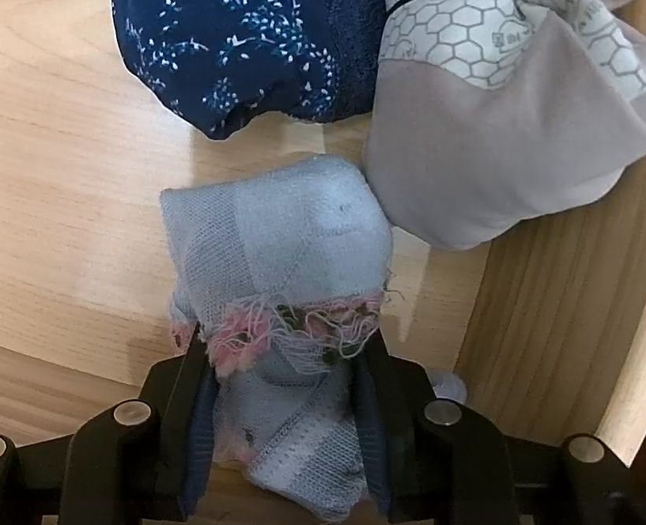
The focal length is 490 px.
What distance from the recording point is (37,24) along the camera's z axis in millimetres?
113

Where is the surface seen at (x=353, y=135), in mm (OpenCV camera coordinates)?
(9, -35, 133)

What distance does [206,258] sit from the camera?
10.2 cm

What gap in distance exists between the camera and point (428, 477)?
7.2 centimetres

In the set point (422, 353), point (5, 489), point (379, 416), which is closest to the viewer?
point (5, 489)

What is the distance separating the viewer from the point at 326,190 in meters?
0.102

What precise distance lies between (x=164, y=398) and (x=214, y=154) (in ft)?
0.232

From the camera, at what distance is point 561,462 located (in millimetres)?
70

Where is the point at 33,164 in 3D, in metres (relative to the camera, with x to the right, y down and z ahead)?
(-0.084, -0.026, 0.122)

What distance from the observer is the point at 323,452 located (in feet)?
0.318

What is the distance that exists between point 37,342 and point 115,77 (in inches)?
3.37

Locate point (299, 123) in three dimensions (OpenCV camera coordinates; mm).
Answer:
(-6, -38, 131)

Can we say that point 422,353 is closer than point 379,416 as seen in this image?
No

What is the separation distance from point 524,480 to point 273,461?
4.9 centimetres

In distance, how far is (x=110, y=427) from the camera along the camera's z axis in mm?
73

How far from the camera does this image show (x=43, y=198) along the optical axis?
0.125 metres

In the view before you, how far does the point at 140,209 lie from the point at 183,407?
2.70 inches

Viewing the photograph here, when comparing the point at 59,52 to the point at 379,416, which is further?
the point at 59,52

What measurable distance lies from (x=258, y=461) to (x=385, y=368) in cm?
3.2

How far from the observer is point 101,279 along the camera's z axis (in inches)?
5.21

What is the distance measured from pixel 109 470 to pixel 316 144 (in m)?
0.099

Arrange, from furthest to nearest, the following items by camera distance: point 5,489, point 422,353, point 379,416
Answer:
point 422,353 > point 379,416 > point 5,489
